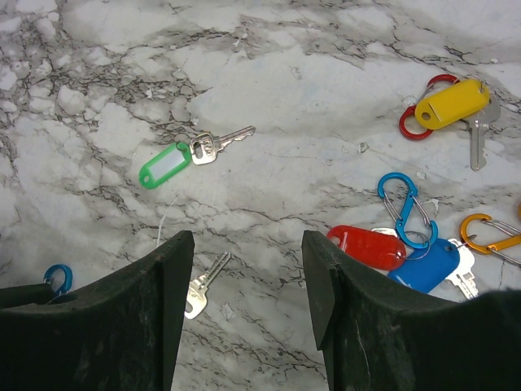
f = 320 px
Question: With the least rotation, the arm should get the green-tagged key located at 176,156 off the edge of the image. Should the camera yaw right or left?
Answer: right

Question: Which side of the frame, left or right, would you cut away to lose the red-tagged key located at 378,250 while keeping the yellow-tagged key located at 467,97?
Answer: left

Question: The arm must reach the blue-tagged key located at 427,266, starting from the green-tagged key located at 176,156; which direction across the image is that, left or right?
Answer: right

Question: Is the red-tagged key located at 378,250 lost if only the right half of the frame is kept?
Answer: no

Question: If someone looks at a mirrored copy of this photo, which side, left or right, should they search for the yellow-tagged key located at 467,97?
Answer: left

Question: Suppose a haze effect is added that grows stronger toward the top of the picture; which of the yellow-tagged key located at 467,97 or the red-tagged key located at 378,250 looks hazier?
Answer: the yellow-tagged key

